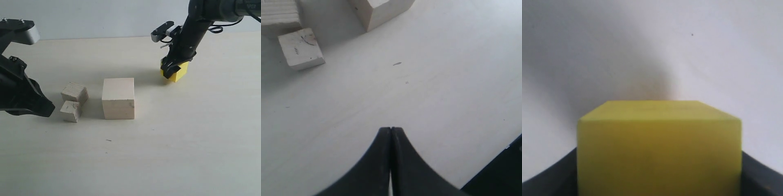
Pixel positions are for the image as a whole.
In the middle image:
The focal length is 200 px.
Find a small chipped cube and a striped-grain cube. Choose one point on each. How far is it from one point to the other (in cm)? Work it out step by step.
Small chipped cube: at (301, 47), depth ≈ 24.4 cm
Striped-grain cube: at (279, 16), depth ≈ 23.2 cm
Difference in the image plane ≈ 3.8 cm
Depth difference = 24.4 - 23.2 = 1.2 cm
Total distance = √(difference in the image plane² + depth difference²) = √(3.8² + 1.2²) = 4.0 cm
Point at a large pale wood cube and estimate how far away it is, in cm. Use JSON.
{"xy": [384, 10], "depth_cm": 24.8}
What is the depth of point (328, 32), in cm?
28.9
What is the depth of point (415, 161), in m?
0.081
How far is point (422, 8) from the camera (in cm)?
32.0
